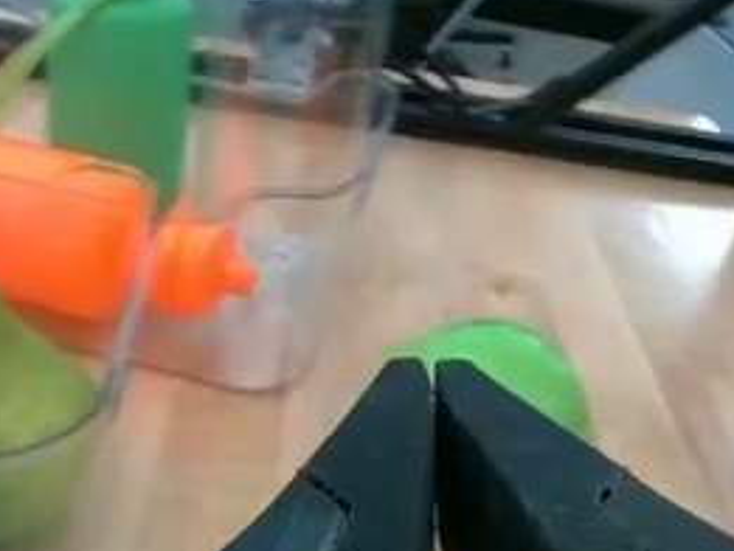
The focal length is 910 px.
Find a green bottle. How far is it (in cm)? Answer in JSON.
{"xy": [122, 63], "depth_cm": 43.3}
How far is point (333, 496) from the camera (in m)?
0.07
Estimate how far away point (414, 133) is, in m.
0.72
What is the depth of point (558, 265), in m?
0.56
